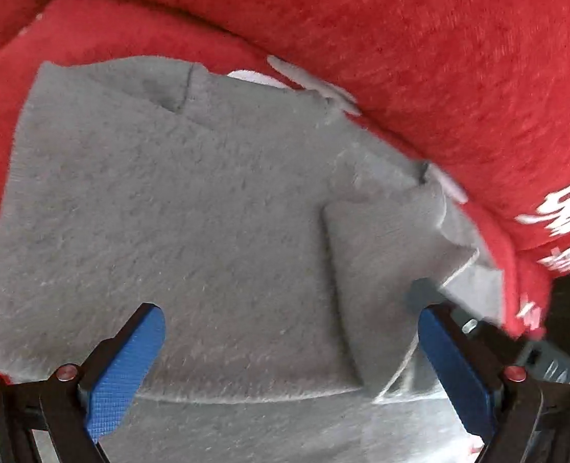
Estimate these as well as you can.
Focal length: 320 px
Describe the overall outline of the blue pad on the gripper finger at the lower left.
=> Roughly rectangular, with rounded ends
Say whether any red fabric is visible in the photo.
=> Yes, there is.
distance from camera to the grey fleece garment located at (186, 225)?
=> 0.143 metres.
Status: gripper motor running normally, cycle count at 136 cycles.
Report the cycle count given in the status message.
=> The cycle count is 136 cycles.
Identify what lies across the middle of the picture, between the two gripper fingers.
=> It is a piece of grey cloth, partly folded over at its right side.
